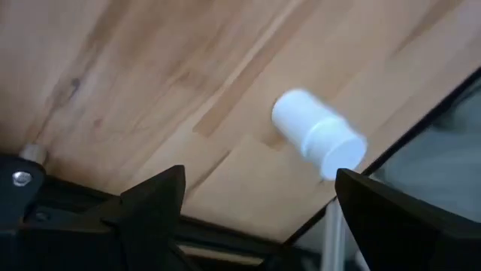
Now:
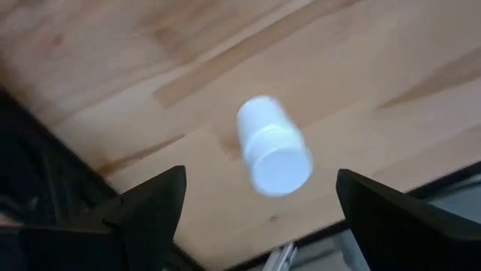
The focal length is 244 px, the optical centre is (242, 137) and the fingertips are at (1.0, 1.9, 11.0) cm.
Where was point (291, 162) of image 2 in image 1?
[351, 149]
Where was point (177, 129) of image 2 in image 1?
[223, 148]
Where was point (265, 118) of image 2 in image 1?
[308, 114]
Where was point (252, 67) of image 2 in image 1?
[273, 70]
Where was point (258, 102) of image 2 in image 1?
[288, 98]
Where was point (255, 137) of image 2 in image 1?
[309, 137]
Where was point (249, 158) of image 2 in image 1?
[310, 156]
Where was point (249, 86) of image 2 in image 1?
[274, 87]
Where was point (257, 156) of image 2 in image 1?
[321, 155]
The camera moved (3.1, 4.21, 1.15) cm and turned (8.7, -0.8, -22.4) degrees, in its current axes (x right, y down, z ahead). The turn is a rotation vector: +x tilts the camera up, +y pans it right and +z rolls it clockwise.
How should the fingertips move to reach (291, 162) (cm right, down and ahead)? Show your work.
In image 1: (351, 149)
Lens distortion: small
Without the rotation = (351, 149) rotated by (-8.7, 0.8, 22.4) degrees = (338, 229)
Disparity in y = 229 − 162 = 67 px
Pixels from centre = 229 − 137 = 92 px
Depth = (focal length × move down − pixels from centre × move ahead) / disparity = (244 × 4.21 − 92 × 1.15) / 67 = (1027.24 − 105.8) / 67 = 921.44 / 67 = 13.8 cm
Right of the camera = (x − centre x) × depth / focal length = (291 − 242) × 13.8 / 244 = 2.8 cm
Down from the camera = (y − centre y) × depth / focal length = (162 − 137) × 13.8 / 244 = 1.4 cm
From the fingertips = (right, down, depth) − fingertips = (2.8, 1.4, 13.8) − (1.0, 1.9, 11.0) = (1.8, -0.5, 2.8) cm
Between the fingers? no
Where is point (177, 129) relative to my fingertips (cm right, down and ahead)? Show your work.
In image 1: (223, 148)
Lens distortion: small
Without the rotation = (223, 148) rotated by (-8.7, 0.8, 22.4) degrees = (216, 177)
Disparity in y = 177 − 129 = 48 px
Pixels from centre = 177 − 137 = 40 px
Depth = (focal length × move down − pixels from centre × move ahead) / disparity = (244 × 4.21 − 40 × 1.15) / 48 = (1027.24 − 46) / 48 = 981.24 / 48 = 20.4 cm
Right of the camera = (x − centre x) × depth / focal length = (177 − 242) × 20.4 / 244 = -5.4 cm
Down from the camera = (y − centre y) × depth / focal length = (129 − 137) × 20.4 / 244 = -0.7 cm
From the fingertips = (right, down, depth) − fingertips = (-5.4, -0.7, 20.4) − (1.0, 1.9, 11.0) = (-6.4, -2.6, 9.4) cm
Between the fingers? no
